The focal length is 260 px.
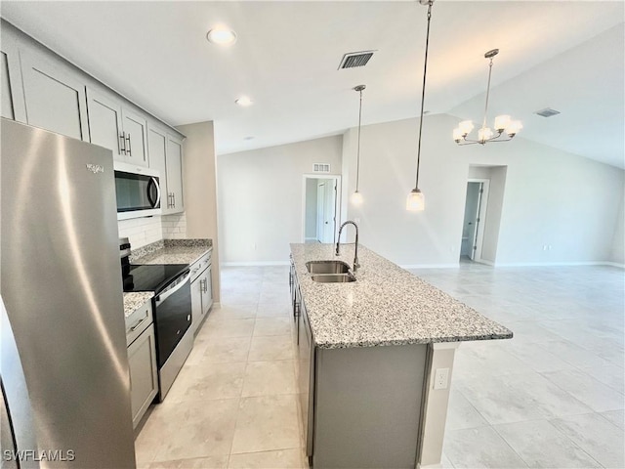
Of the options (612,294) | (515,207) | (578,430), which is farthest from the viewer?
(515,207)

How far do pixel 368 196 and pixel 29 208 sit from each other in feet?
17.6

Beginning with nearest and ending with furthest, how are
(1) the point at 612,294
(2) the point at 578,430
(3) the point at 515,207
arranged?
(2) the point at 578,430 → (1) the point at 612,294 → (3) the point at 515,207

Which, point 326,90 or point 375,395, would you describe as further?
point 326,90

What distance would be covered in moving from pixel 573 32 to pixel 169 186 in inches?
176

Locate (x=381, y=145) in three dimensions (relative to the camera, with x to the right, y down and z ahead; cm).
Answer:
(144, -187, 555)

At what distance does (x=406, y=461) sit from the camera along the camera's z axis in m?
1.49

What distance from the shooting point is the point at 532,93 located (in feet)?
13.4

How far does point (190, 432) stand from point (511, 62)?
15.8ft

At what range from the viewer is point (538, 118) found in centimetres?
489

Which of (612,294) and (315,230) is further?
(315,230)

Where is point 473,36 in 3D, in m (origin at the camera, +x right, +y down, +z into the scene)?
(1.44, -1.77, 2.37)

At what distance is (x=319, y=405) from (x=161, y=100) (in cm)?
275

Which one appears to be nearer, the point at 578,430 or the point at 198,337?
the point at 578,430

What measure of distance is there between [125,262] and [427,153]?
5.72 meters

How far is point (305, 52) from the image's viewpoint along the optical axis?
6.29 feet

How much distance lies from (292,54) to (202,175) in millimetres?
2087

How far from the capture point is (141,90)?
2137 millimetres

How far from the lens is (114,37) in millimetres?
1441

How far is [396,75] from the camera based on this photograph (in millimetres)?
2887

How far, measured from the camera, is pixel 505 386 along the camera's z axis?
7.54 feet

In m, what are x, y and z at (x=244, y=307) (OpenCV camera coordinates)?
(-0.98, 1.05, 3.81)

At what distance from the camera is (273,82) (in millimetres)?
2375
